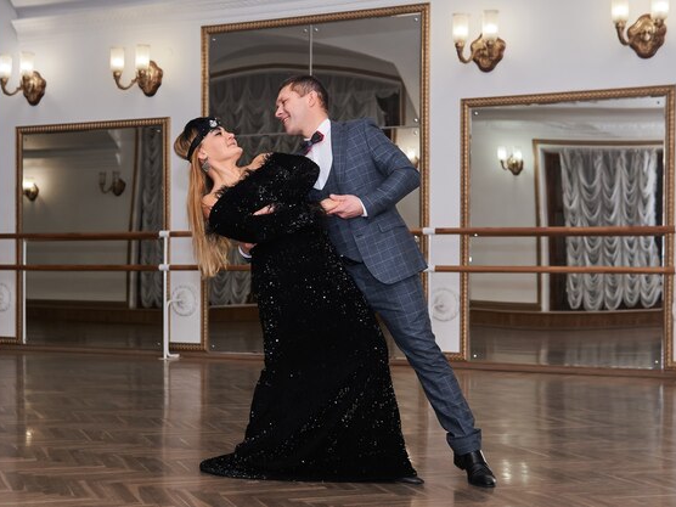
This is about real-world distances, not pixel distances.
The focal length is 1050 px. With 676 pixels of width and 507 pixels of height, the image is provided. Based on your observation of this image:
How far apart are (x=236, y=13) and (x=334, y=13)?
2.97 ft

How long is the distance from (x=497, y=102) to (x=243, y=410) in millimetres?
3332

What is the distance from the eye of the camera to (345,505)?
3.33 meters

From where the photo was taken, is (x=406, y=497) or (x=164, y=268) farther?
(x=164, y=268)

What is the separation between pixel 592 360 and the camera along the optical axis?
7.47 m

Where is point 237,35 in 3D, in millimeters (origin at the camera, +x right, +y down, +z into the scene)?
(-824, -1788, 8626)

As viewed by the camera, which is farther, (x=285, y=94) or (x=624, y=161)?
(x=624, y=161)

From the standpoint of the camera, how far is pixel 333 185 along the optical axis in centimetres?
373

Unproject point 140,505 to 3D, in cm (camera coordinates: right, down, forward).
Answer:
(-63, 81, 336)

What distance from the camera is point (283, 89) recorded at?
146 inches

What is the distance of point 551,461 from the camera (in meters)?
4.08

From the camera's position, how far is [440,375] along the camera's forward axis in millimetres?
3605

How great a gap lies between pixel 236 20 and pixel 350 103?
1.29m

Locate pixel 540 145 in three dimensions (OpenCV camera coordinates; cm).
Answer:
(147, -78, 762)

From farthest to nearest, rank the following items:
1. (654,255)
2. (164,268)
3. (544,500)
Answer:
(164,268), (654,255), (544,500)

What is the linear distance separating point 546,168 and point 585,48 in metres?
0.89

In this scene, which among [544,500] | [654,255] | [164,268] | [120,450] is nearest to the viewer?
[544,500]

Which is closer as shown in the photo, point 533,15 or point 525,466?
point 525,466

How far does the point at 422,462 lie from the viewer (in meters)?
4.07

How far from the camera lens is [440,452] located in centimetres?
427

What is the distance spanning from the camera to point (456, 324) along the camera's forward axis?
25.7 ft

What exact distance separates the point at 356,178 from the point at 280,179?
0.27 metres

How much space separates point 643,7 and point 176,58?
3.82m
